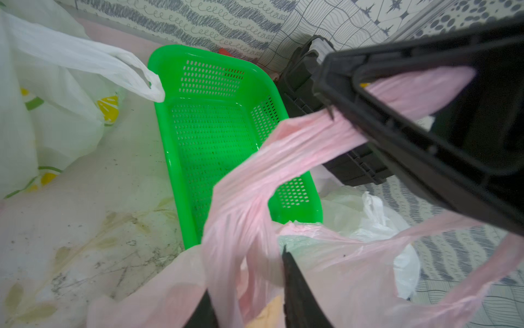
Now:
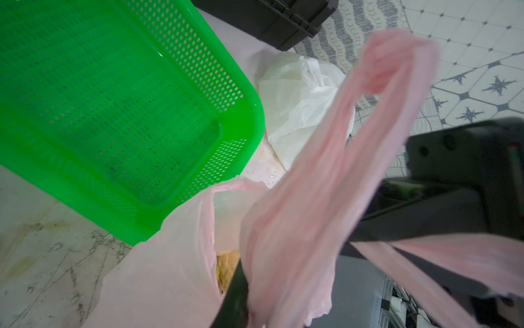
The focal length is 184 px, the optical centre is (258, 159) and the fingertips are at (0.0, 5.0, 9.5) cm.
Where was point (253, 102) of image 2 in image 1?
[316, 208]
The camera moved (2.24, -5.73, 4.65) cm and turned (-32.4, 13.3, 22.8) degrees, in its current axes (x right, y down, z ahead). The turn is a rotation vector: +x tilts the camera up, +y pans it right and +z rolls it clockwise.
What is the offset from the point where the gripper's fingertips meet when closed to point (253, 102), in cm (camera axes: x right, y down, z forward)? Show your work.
Same point in image 1: (316, 208)
Lens distortion: small, but non-square pixels can throw off triangulation
Estimated depth ≈ 31.8 cm
Right of the camera ≈ -0.8 cm
Down from the camera ≈ -9.3 cm
Offset = (right, down, depth) - fingertips = (-0.8, -9.3, 31.8) - (0.0, 5.0, 9.5) = (-0.8, -14.3, 22.3) cm
Between the fingers? no
